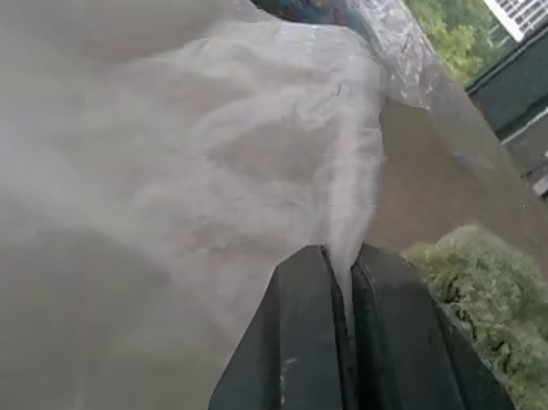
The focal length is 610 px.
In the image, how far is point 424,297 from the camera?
0.077m

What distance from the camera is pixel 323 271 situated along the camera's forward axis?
0.272ft

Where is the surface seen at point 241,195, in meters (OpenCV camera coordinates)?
(-0.007, -0.002, 0.124)

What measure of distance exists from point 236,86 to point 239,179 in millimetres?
25

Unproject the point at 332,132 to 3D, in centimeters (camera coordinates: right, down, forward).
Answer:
(1.1, -1.3, 11.2)

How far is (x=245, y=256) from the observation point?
4.58 inches

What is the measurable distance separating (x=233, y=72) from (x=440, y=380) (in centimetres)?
9.5

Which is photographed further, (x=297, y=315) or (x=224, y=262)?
(x=224, y=262)

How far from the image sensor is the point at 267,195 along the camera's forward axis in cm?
12.0

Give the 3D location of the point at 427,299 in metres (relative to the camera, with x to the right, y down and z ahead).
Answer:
(0.020, 0.012, 0.077)

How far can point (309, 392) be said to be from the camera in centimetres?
6.3

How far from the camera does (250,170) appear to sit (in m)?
0.126

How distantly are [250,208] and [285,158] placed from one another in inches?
0.48

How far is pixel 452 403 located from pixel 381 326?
0.012 m

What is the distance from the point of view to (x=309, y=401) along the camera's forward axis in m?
0.062

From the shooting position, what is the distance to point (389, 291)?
0.252 ft

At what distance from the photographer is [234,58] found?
0.471 ft

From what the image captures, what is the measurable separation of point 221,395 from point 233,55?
9.5cm
